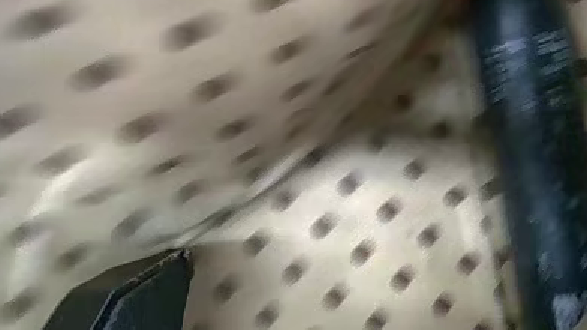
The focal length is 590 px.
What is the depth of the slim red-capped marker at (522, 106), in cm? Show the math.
True size: about 1.5 cm
Opposite edges: (486, 113), (580, 97)
Size in pixels = sqrt((580 - 486)^2 + (113 - 97)^2) = 95 px
Depth = focal length * true size / size in pixels = 590 * 1.5 / 95 = 9.3 cm
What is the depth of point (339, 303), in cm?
10.9
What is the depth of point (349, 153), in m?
0.11
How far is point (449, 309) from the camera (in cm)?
11.0
